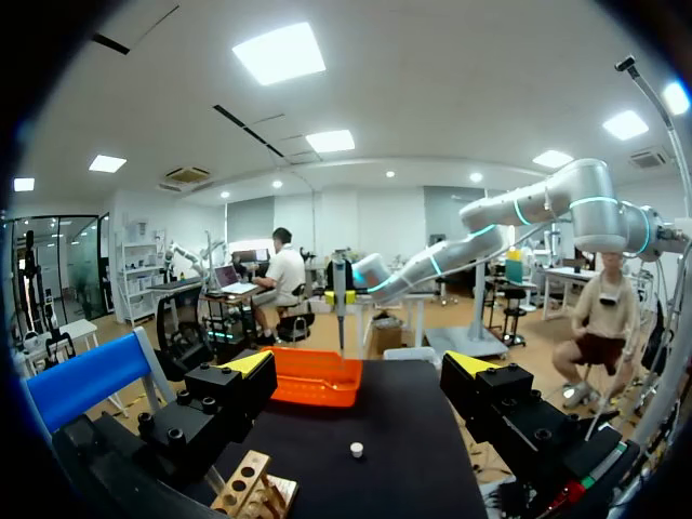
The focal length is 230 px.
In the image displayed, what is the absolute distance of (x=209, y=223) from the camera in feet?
17.004

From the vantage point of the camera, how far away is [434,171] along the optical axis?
3.952 meters

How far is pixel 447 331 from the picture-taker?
99.13 inches

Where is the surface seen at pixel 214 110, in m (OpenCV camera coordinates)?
(-1.460, -1.639, 1.579)

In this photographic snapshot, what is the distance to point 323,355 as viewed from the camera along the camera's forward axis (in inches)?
24.13

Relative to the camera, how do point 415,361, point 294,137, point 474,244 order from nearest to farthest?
point 474,244 < point 415,361 < point 294,137

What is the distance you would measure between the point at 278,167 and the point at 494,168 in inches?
155.80

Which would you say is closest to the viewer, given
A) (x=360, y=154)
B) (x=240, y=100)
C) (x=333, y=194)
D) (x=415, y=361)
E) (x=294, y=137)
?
(x=415, y=361)

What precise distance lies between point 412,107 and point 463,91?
627 millimetres

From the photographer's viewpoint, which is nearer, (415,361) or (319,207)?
(415,361)

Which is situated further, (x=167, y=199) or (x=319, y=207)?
(x=319, y=207)

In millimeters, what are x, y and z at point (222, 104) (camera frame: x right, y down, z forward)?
(-1329, -1639, 1517)

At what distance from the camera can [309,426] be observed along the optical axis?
0.413 m

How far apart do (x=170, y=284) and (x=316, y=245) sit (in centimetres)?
356.4

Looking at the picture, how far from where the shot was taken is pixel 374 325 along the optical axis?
2.330m

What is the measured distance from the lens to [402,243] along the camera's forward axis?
5287mm

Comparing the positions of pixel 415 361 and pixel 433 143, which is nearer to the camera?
pixel 415 361

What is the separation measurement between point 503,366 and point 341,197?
4745mm

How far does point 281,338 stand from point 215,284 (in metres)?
1.326

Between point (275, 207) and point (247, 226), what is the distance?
3.223 ft

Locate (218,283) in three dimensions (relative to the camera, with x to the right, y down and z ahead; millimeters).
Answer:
(-1382, 133, 2002)

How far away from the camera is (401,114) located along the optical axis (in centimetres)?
216.4

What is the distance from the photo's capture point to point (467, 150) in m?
3.040
